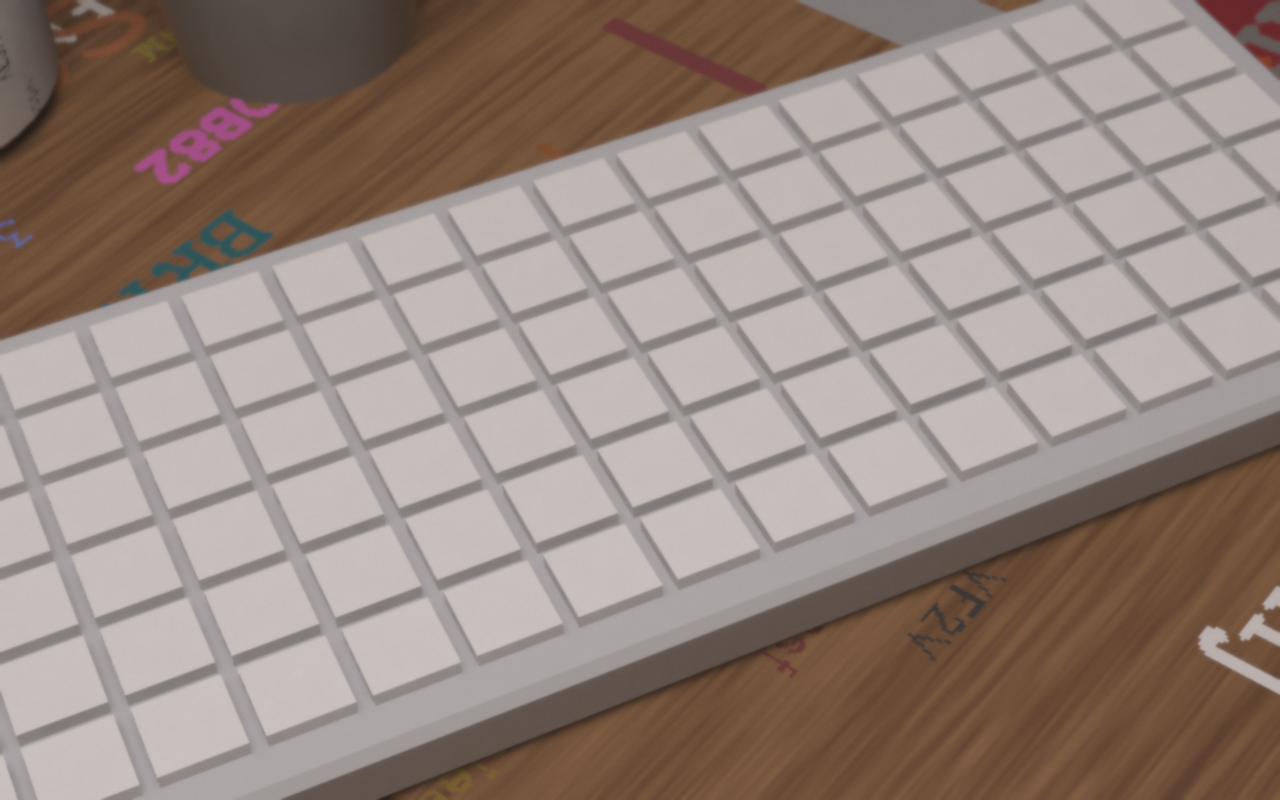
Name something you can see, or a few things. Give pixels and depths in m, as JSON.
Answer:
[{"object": "keyboard", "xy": [633, 410], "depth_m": 0.452}]

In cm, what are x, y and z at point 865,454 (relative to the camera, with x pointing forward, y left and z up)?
(44.2, -4.1, -1.0)

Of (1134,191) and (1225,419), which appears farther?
(1134,191)

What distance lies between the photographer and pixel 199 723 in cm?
40.5

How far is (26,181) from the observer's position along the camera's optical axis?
534mm

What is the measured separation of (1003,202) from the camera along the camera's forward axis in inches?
19.25

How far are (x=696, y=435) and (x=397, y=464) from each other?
0.183 feet

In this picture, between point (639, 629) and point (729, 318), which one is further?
point (729, 318)

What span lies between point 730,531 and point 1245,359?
106 millimetres

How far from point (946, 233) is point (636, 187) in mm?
65

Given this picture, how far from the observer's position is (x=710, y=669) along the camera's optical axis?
43.0 centimetres

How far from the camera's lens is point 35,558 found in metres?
0.434

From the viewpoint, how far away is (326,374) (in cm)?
46.5

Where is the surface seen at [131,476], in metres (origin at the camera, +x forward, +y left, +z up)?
(0.446, 0.094, -0.014)

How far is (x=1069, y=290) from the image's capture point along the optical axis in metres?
0.470

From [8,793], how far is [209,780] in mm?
33

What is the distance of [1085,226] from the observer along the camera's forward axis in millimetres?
487

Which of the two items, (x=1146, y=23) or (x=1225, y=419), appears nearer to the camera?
(x=1225, y=419)
